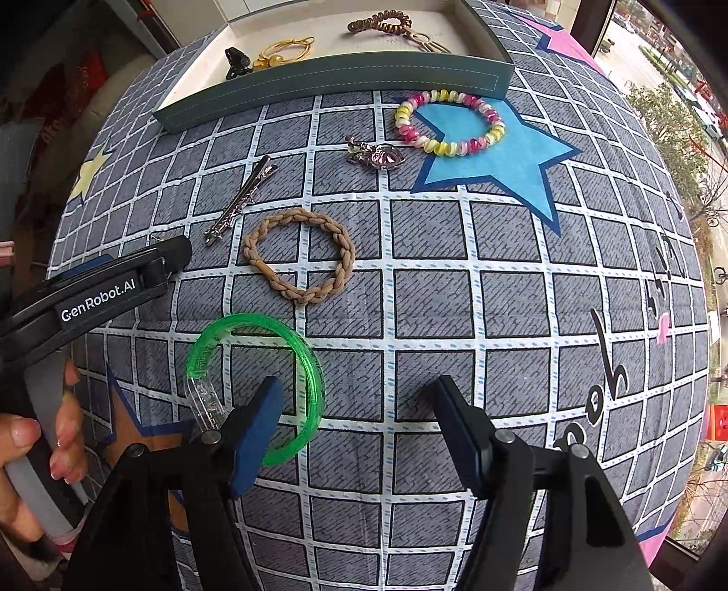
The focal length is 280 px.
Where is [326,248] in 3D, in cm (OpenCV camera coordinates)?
(-1.5, -3.2, 14.1)

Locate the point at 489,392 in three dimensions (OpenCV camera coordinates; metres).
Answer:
(0.064, 0.039, 0.119)

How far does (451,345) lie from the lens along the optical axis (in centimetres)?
12.4

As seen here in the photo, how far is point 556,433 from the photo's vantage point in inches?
4.28

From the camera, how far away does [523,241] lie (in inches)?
5.00

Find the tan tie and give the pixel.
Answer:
[298,254]

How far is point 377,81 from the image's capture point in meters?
0.15

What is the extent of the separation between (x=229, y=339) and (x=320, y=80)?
0.18 meters

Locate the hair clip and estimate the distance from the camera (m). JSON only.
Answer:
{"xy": [240, 200], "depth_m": 0.147}

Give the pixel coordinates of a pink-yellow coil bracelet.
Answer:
[450, 121]

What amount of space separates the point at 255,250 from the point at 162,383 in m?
0.10

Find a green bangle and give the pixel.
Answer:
(272, 363)

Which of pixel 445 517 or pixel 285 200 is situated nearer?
pixel 445 517

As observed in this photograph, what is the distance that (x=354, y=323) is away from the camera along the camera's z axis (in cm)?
13.2

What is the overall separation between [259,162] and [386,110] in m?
0.09

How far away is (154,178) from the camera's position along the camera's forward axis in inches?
6.87

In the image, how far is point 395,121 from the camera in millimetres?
149

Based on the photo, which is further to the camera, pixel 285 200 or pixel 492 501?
pixel 285 200

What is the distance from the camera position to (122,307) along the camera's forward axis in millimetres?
96

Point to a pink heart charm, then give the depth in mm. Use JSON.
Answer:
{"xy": [377, 152], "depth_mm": 142}

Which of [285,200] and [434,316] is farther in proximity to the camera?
[285,200]

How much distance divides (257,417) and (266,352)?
0.05m
